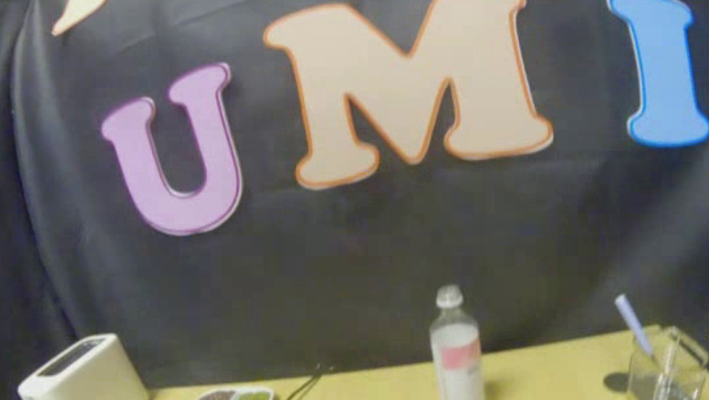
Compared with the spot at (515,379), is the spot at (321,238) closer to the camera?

No.

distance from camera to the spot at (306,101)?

63.4 centimeters.

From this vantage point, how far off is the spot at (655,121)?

53.5 centimeters.

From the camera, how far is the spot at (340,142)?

63.3 centimeters.

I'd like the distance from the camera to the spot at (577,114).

56.4 centimeters.

